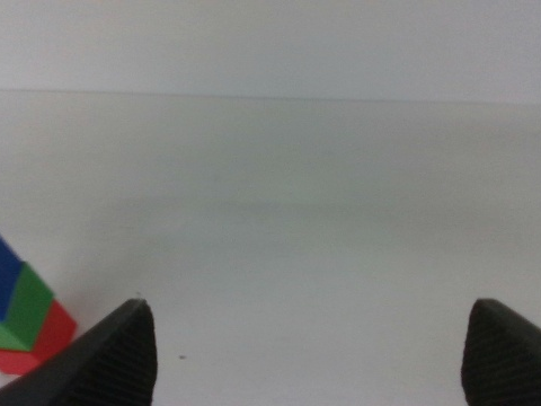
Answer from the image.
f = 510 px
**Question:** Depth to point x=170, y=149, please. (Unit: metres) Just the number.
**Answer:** 0.595

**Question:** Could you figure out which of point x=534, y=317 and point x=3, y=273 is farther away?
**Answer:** point x=534, y=317

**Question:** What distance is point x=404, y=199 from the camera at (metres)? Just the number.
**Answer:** 0.519

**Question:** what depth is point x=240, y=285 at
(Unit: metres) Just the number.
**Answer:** 0.468

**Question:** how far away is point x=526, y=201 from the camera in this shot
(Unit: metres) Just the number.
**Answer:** 0.505

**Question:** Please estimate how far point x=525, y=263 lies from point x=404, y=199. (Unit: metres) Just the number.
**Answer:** 0.126

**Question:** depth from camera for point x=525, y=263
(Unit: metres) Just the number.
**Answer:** 0.460

